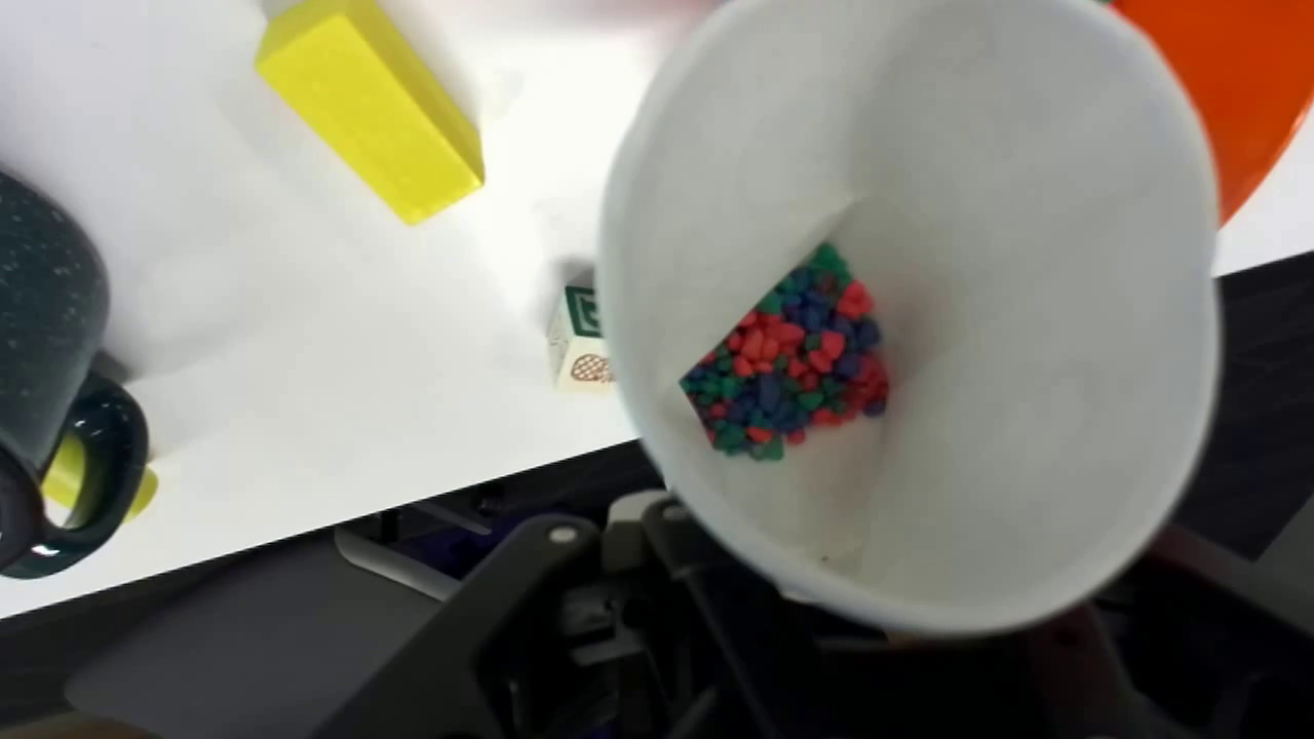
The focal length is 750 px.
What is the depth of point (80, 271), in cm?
23.7
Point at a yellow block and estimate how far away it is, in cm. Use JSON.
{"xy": [374, 108], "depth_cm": 20.5}
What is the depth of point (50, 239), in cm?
22.7
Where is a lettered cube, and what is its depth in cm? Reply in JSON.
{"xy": [585, 344], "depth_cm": 28.5}
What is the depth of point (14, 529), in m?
0.201
